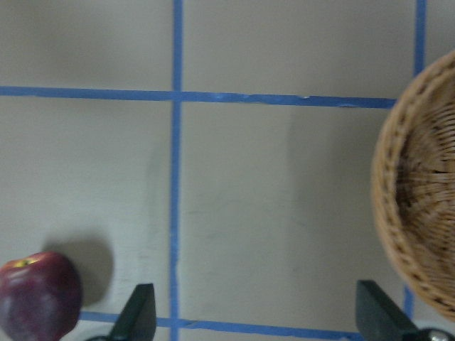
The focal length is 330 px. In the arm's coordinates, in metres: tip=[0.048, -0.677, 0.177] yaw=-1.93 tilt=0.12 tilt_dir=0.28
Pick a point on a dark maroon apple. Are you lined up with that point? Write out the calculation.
Dark maroon apple: at (40, 284)
Where the gripper would land: (254, 228)
Gap right in the picture ≈ -0.211 m
Gap up in the picture ≈ -0.048 m
Picture right, in the arm's axes = (cos(yaw), sin(yaw)) = (cos(-1.93), sin(-1.93)) = (-0.352, -0.936)
Picture up, in the arm's axes = (-sin(yaw), cos(yaw)) = (0.936, -0.352)
Move = gap right * picture right + gap up * picture up = -0.211 * (-0.352, -0.936) + (-0.048) * (0.936, -0.352) = (0.029, 0.214) m
Target = tip + move = (0.048, -0.677) + (0.029, 0.214) = (0.077, -0.463) m
Length of the move = sqrt(0.029^2 + 0.214^2) = 0.216 m
Lined up (within 0.02 m)? 0.216 >= 0.02, so no
